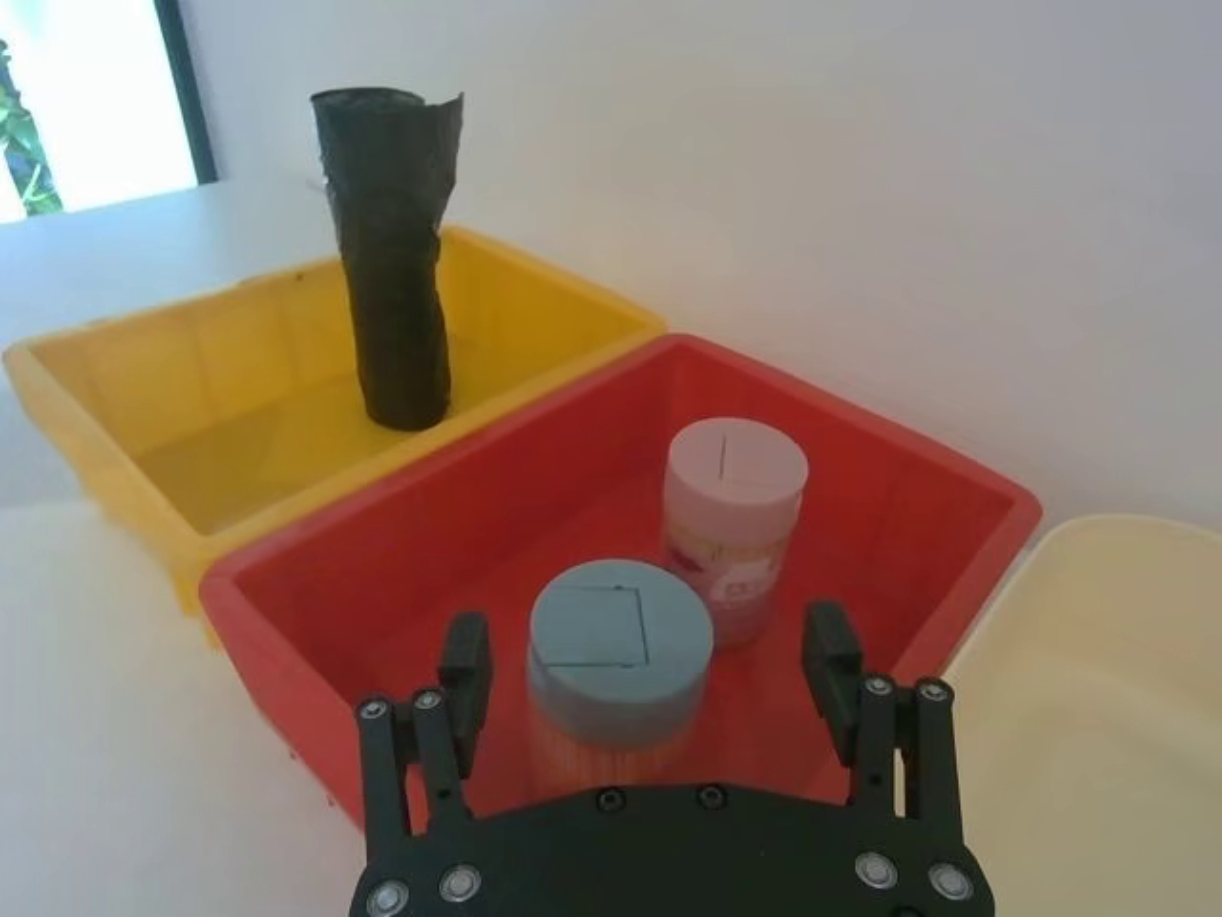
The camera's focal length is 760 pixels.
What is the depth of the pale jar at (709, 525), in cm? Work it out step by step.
Physical size ~ 4.6 cm
Opposite edges: (663, 514), (787, 545)
Size in pixels = sqrt((787 - 663)**2 + (545 - 514)**2) = 128 px
Depth = focal length * physical size / size in pixels = 760 * 4.6 / 128 = 27.3 cm
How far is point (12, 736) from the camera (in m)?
0.26
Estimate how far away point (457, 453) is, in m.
0.28
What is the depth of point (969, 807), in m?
0.26
